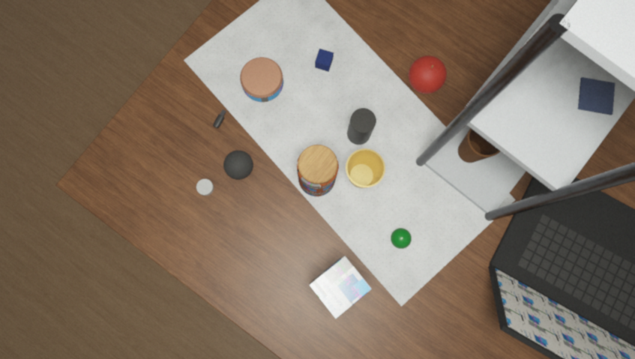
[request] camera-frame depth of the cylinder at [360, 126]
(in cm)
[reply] 90.4 cm
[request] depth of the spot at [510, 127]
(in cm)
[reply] 70.2 cm
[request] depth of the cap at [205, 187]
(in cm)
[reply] 95.8 cm
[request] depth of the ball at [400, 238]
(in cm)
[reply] 91.9 cm
